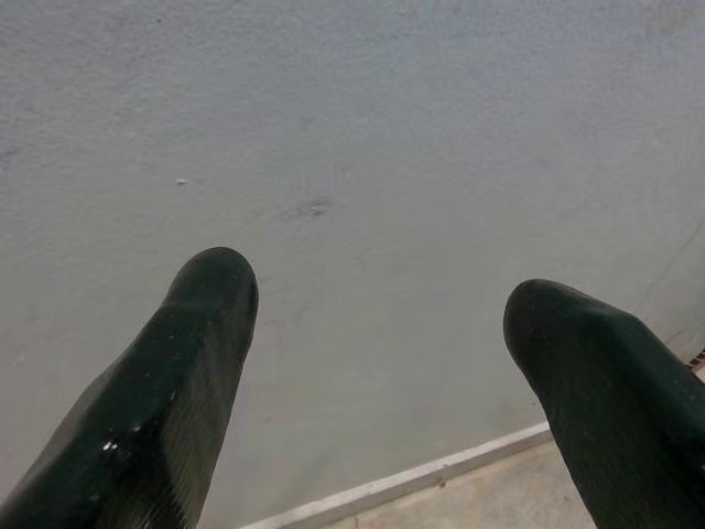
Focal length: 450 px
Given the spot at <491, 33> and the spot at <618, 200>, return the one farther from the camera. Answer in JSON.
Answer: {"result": "spot at <618, 200>"}
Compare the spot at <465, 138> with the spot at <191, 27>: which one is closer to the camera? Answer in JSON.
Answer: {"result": "spot at <191, 27>"}
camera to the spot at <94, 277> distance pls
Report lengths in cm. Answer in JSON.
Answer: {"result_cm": 27.3}
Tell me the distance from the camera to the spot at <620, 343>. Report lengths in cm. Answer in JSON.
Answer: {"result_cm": 6.9}
